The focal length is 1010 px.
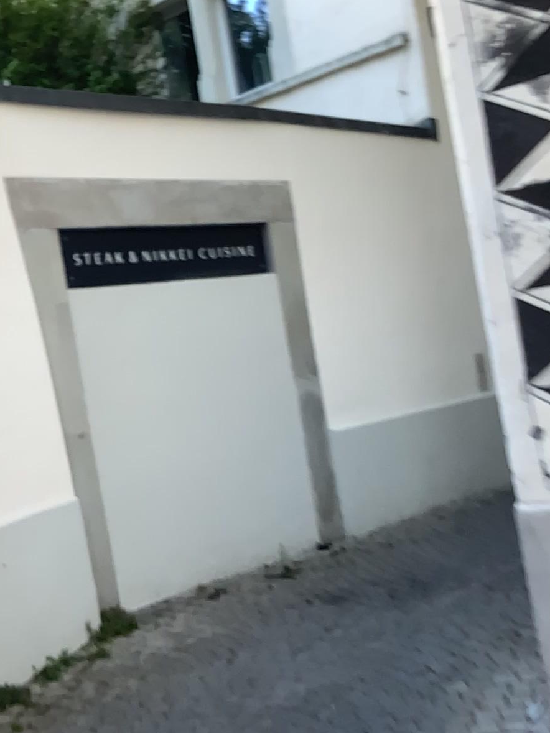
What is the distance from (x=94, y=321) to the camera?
4804 millimetres

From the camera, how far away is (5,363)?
4.23m

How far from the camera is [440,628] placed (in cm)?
384

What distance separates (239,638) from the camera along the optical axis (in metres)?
4.09

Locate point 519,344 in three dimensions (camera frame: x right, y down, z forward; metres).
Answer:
(0.66, -0.06, 2.77)

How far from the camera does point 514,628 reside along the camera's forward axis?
12.2 feet

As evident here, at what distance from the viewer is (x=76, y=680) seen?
376 centimetres

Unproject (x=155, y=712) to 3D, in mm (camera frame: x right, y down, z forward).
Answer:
(-403, 1170, 3358)

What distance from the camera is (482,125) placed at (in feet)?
8.98

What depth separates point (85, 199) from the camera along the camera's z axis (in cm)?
485

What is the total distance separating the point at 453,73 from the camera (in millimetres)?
2773

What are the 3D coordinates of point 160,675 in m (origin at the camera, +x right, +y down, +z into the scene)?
(-0.43, 1.16, 3.73)
